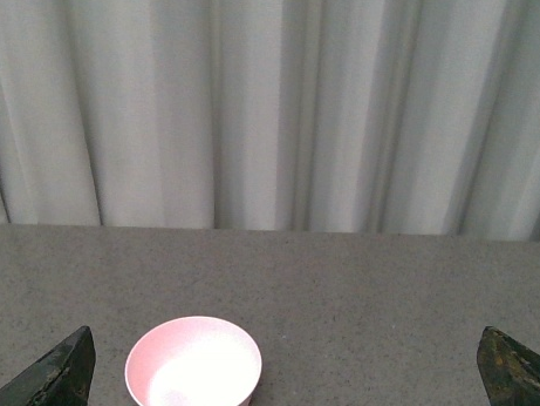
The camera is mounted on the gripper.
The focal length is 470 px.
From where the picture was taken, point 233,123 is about 26.1 inches away.
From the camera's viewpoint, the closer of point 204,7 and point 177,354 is point 177,354.
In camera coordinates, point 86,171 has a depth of 26.0 inches.
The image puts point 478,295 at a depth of 23.4 inches.
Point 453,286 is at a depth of 23.9 inches.
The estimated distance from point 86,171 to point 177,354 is 13.1 inches.
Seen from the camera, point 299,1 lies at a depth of 23.5 inches.
